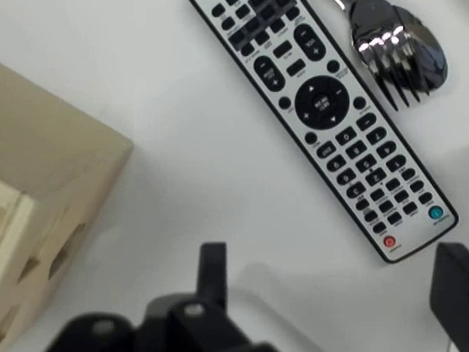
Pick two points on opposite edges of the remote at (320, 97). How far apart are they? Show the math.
Physical size ≈ 4.8 cm
Edge pixels: (283, 125), (355, 72)
Size in pixels = sqrt((355 - 283)^2 + (125 - 72)^2) = 89 px
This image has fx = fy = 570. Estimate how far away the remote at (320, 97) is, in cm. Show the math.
Distance = focal length * physical size / size in pixels = 570 * 4.8 / 89 = 30.7 cm
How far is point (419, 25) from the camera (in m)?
0.31
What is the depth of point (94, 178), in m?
0.30
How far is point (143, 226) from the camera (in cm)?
36.7
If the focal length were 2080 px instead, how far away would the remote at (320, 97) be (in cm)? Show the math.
Distance = focal length * physical size / size in pixels = 2080 * 4.8 / 89 = 112.2 cm
